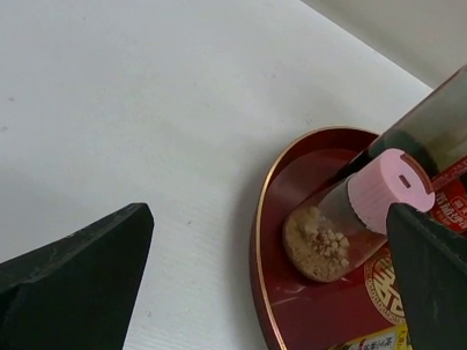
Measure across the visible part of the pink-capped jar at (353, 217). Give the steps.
Real span ≈ 11.4 cm
Edges: (293, 263), (420, 167)
Span in the image = √((420 − 293)² + (263 − 167)²) = 159 px
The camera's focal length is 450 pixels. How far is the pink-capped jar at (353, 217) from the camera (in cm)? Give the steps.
Depth = focal length × real span / span in the image = 450 × 11.4 / 159 = 32.3 cm
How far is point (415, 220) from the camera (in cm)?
12.4
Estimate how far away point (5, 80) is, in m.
0.29
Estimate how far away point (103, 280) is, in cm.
11.1
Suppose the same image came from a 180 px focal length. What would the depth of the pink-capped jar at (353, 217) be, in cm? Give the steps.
Depth = focal length × real span / span in the image = 180 × 11.4 / 159 = 12.9 cm
